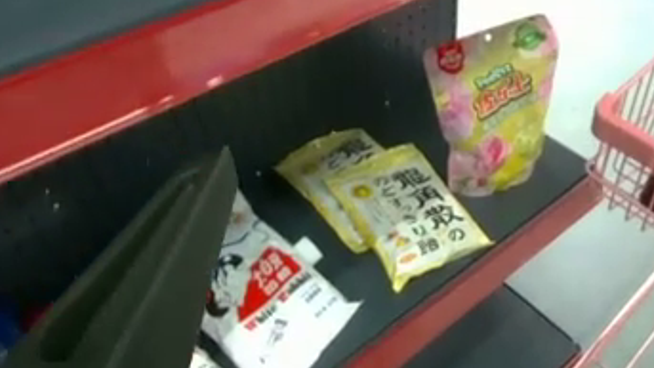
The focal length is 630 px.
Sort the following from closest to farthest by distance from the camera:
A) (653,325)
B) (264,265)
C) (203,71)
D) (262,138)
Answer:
(203,71) → (264,265) → (262,138) → (653,325)

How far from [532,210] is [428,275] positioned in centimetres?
16.3

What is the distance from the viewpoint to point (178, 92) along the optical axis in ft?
1.098

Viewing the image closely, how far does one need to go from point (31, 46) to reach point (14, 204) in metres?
0.408

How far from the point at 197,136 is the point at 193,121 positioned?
21 millimetres

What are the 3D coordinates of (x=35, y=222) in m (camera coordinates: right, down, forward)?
(-0.297, 0.041, 0.699)

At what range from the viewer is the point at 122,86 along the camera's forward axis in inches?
12.69

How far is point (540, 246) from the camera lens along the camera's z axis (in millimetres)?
736

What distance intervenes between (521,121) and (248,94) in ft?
1.075

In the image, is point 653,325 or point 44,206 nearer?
point 44,206

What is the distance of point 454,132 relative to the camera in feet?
2.333

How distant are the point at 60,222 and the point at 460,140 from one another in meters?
0.446

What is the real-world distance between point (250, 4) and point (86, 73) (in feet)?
0.287

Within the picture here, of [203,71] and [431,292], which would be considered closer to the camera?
[203,71]

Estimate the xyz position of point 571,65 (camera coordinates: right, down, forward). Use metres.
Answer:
(0.758, -0.369, 1.853)

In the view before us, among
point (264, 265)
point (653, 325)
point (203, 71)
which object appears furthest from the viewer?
point (653, 325)

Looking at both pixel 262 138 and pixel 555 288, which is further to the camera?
pixel 555 288

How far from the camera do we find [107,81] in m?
0.319

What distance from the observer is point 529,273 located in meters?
1.251

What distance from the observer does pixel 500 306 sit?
1.049 meters

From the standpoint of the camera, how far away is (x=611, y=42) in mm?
1923

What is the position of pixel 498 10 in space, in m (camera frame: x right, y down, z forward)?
(0.599, -0.606, 2.123)

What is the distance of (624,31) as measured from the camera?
1965 millimetres
